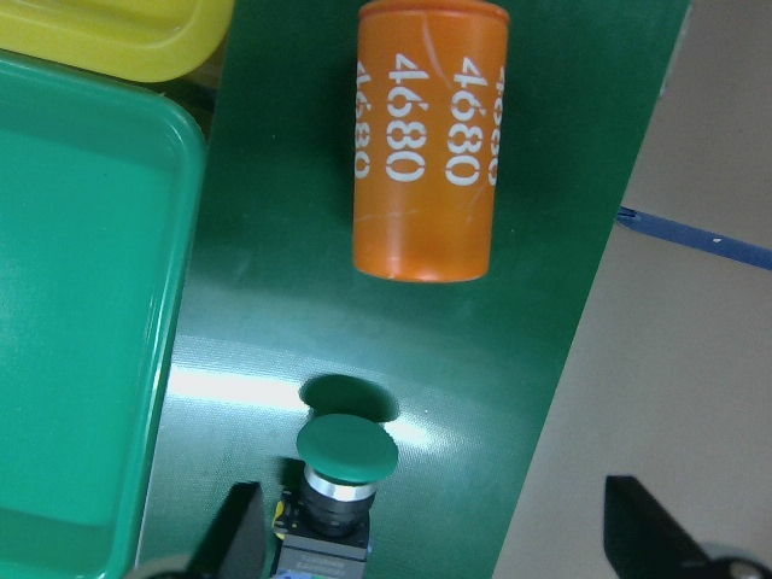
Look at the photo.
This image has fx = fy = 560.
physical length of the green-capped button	3.7 cm
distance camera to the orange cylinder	14.9 cm
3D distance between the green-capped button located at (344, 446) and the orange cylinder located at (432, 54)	13.5 cm
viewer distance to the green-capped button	20.4 cm
